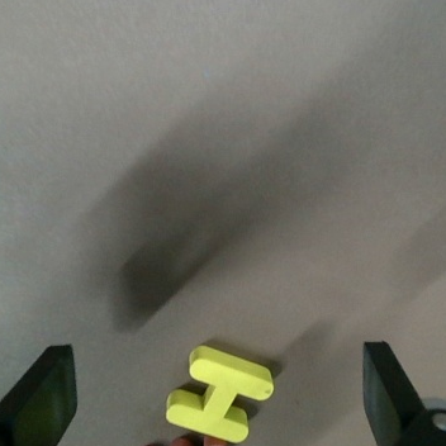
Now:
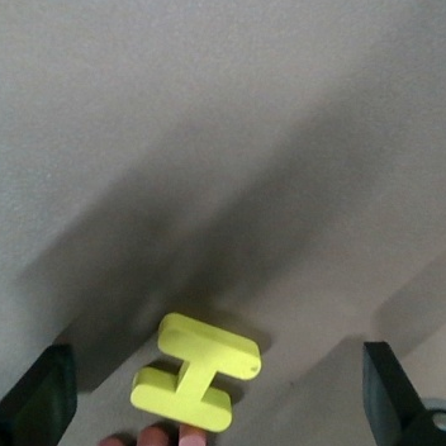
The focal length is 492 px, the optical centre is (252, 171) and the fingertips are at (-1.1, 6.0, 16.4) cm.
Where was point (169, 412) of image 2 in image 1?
[196, 426]
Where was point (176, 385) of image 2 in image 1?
[203, 405]
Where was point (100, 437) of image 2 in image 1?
out of view
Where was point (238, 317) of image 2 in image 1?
[255, 348]
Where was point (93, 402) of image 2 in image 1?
[132, 417]
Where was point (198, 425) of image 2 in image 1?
[220, 437]
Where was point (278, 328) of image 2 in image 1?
[287, 357]
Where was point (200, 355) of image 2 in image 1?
[223, 381]
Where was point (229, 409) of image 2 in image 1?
[246, 424]
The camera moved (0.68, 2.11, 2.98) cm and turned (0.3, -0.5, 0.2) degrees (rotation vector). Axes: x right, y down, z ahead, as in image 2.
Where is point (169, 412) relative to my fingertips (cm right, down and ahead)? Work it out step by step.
Match in image 1: (196, 426)
Lens distortion: small
With the camera's turn undone = (196, 426) rotated by (-0.3, 0.5, -0.2) degrees = (201, 429)
Parallax in x = 201 − 169 = 32 px
Pixels from centre = 201 − 252 = -51 px
Depth = (focal length × move right − pixels from centre × move ahead) ÷ parallax = (492 × 0.68 − (-51) × 2.98) ÷ 32 = (334.56 − (-151.98)) ÷ 32 = 486.54 ÷ 32 = 15.2 cm
Right of the camera = (x − centre x) × depth ÷ focal length = (169 − 252) × 15.2 ÷ 492 = -2.6 cm
Down from the camera = (y − centre y) × depth ÷ focal length = (412 − 171) × 15.2 ÷ 492 = 7.4 cm
Offset = (right, down, depth) − fingertips = (-2.6, 7.4, 15.2) − (-1.1, 6.0, 16.4) = (-1.5, 1.4, -1.2) cm
Would the fingertips close on that exact spot? maybe
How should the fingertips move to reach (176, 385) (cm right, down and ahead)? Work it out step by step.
Match in image 1: (203, 405)
Lens distortion: small
With the camera's turn undone = (203, 405) rotated by (-0.3, 0.5, -0.2) degrees = (208, 408)
Parallax in x = 208 − 176 = 32 px
Pixels from centre = 208 − 252 = -44 px
Depth = (focal length × move right − pixels from centre × move ahead) ÷ parallax = (492 × 0.68 − (-44) × 2.98) ÷ 32 = (334.56 − (-131.12)) ÷ 32 = 465.68 ÷ 32 = 14.6 cm
Right of the camera = (x − centre x) × depth ÷ focal length = (176 − 252) × 14.6 ÷ 492 = -2.3 cm
Down from the camera = (y − centre y) × depth ÷ focal length = (385 − 171) × 14.6 ÷ 492 = 6.4 cm
Offset = (right, down, depth) − fingertips = (-2.3, 6.4, 14.6) − (-1.1, 6.0, 16.4) = (-1.2, 0.4, -1.8) cm
Would the fingertips close on that exact spot? yes
